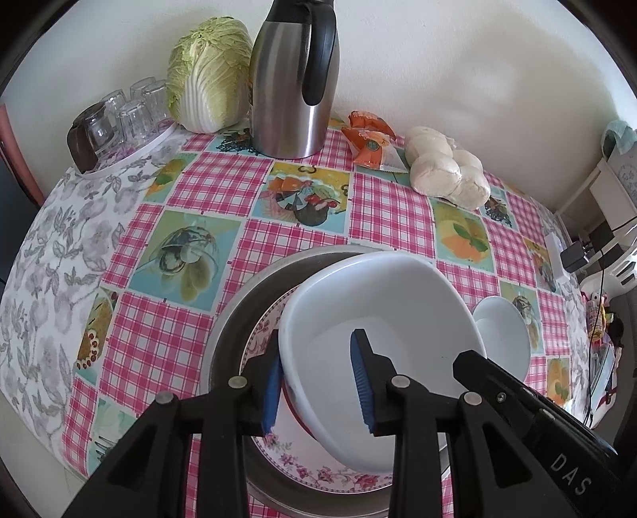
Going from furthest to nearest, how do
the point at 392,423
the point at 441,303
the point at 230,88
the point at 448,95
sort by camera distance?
the point at 448,95, the point at 230,88, the point at 441,303, the point at 392,423

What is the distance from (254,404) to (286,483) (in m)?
0.115

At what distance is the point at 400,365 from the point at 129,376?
0.257m

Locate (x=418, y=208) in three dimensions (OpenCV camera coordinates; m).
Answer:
(0.149, -0.097, 0.331)

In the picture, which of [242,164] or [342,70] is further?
[342,70]

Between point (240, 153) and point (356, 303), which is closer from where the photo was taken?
point (356, 303)

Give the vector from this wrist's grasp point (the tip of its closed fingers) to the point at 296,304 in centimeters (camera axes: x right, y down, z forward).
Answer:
(-1.0, -2.1, -1.9)

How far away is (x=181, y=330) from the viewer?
21.5 cm

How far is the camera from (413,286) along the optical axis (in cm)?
14.4

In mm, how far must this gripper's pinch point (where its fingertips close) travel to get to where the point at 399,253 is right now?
67

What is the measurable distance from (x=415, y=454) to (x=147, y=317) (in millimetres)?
265

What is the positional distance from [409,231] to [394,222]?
0.078 ft

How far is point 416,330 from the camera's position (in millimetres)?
149

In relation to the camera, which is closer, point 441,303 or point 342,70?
point 441,303

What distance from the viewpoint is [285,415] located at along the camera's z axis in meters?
0.166

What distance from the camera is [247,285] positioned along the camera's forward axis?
0.595 feet

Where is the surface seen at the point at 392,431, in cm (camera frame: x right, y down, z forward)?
(2.5, 5.3, 6.7)

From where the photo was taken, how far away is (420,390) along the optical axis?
0.072 m

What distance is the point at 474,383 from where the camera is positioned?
3.87 inches

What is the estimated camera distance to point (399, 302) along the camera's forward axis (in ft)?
0.496

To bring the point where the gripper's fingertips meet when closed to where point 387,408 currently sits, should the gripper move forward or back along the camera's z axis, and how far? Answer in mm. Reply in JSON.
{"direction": "back", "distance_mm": 61}

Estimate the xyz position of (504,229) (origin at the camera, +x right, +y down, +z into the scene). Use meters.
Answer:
(0.357, -0.085, 0.362)

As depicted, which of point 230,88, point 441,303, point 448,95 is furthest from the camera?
point 448,95

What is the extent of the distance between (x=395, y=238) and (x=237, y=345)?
0.753 ft

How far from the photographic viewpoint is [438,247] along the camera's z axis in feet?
1.014

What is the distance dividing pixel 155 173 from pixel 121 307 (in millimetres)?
220

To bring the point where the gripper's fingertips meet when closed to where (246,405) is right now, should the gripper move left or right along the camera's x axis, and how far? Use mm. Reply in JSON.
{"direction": "left", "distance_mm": 24}
